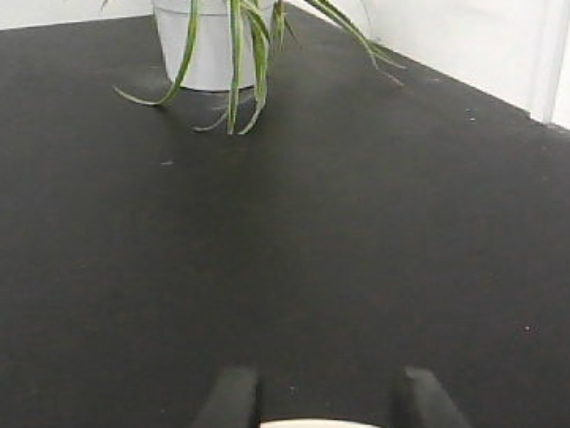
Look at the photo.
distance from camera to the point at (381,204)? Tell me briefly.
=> The z-distance from the camera to the point at (381,204) is 31.4 inches.
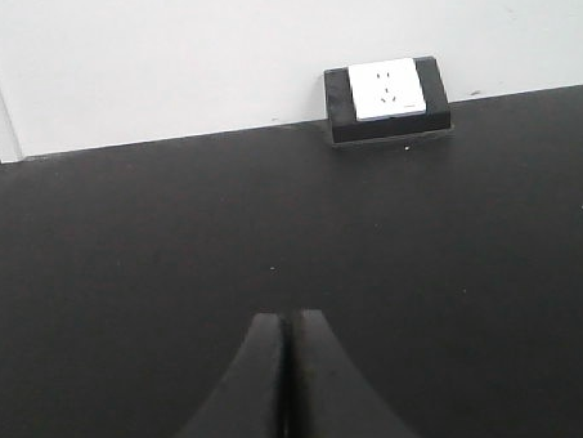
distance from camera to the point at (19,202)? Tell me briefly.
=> The z-distance from the camera to the point at (19,202) is 29.0 inches.
